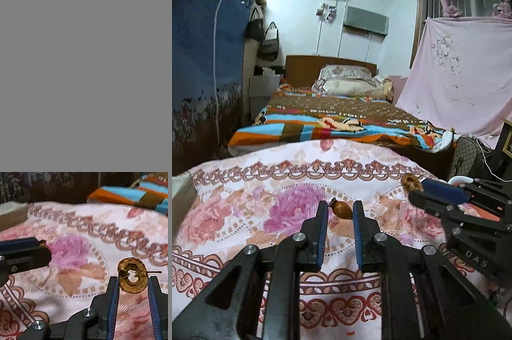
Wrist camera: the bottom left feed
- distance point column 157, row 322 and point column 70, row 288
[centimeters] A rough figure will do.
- 12 cm
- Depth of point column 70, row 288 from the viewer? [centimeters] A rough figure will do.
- 18 cm
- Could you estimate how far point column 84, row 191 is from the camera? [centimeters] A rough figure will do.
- 116 cm
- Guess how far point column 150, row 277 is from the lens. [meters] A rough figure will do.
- 0.11 m
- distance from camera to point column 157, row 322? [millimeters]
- 73 mm
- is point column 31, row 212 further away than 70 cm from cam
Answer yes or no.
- No
